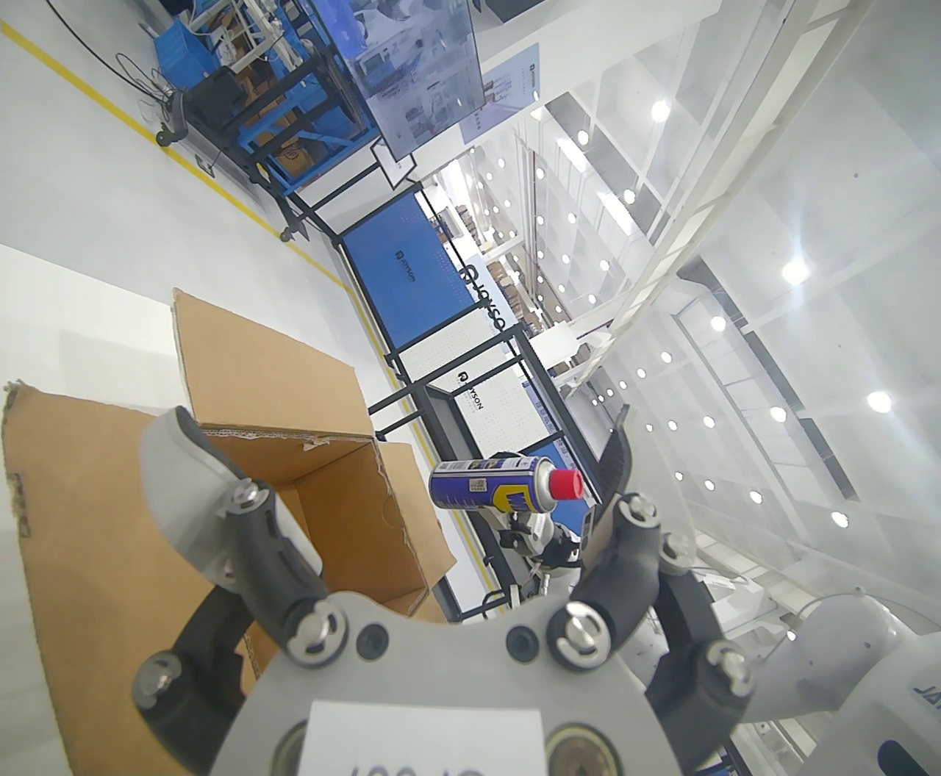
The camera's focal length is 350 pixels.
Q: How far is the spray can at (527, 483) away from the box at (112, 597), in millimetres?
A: Straight line: 342 millimetres.
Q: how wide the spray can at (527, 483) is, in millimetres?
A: Approximately 63 millimetres.
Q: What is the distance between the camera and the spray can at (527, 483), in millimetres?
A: It's roughly 391 millimetres from the lens.
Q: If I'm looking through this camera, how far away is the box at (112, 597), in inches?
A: The camera is 5.8 inches from the box at (112, 597).
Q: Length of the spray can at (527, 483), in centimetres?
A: That's around 19.5 centimetres.
